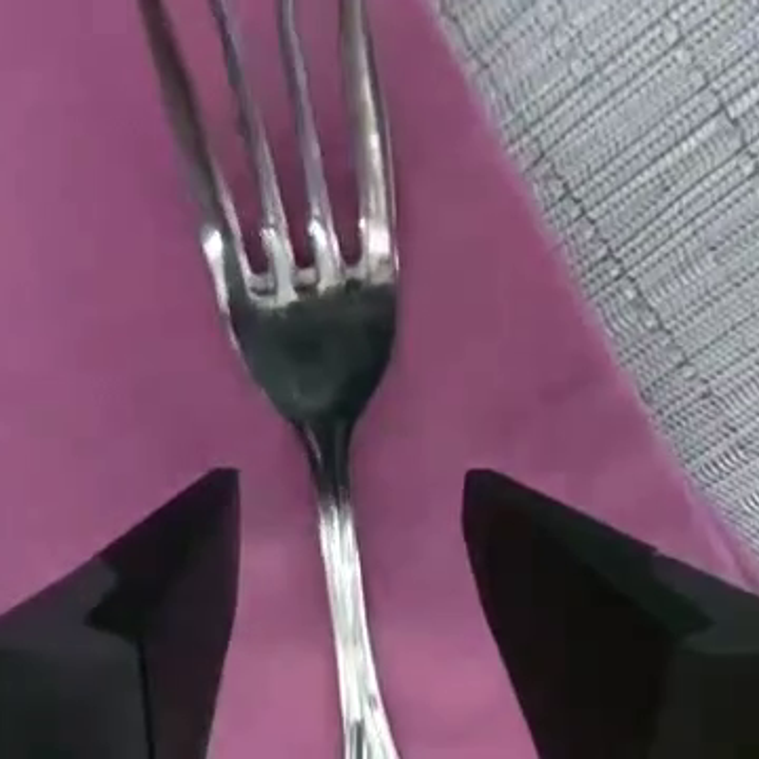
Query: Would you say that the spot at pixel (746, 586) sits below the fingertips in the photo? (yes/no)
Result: Yes.
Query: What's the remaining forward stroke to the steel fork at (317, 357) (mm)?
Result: The steel fork at (317, 357) is 9 mm ahead.
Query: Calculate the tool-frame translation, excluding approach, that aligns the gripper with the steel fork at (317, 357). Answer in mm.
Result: You'd move 7 mm to the left and 22 mm up.
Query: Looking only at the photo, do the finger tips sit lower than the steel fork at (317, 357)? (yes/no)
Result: Yes.
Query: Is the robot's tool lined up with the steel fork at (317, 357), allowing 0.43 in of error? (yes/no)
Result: no
